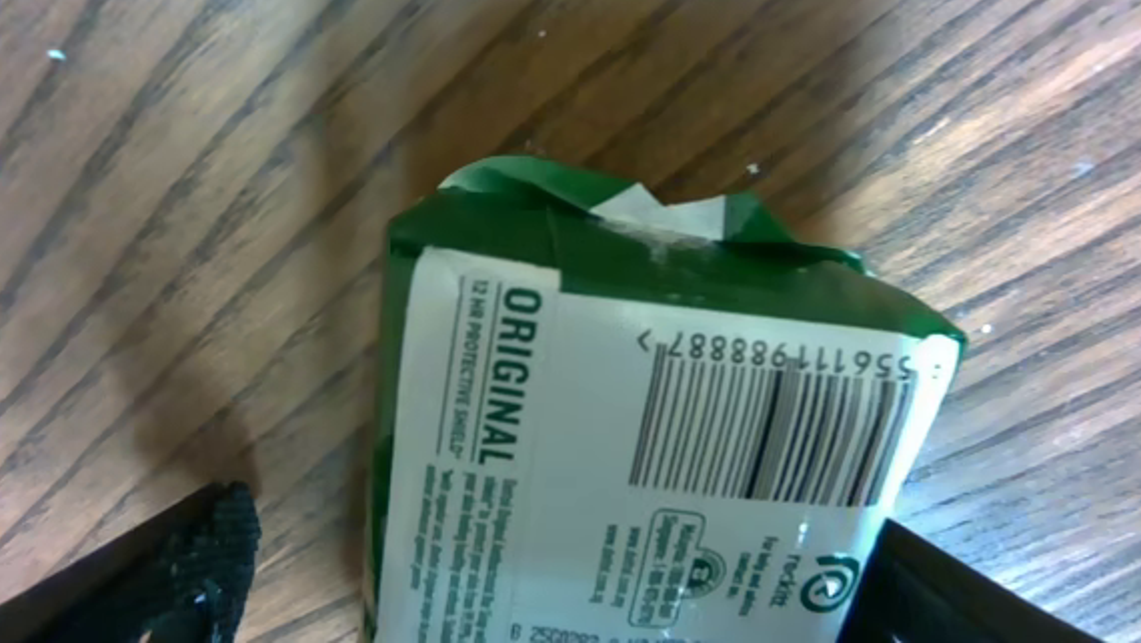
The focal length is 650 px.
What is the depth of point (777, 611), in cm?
6.6
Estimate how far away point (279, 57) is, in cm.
7.7
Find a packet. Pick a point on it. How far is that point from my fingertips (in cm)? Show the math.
Where the fingertips would meet: pixel (511, 518), depth ≈ 9.5 cm
Packet: pixel (679, 463), depth ≈ 6.1 cm
Forward = object depth − fingertip depth = 6.1 − 9.5 = -3.4 cm
Right of the fingertips ≈ 1.6 cm
Down from the fingertips ≈ -1.8 cm
Straight-line distance = √(forward² + right² + down²) = √((-3.4)² + 1.6² + (-1.8)²) = 4.2 cm
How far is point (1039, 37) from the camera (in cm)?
7.1
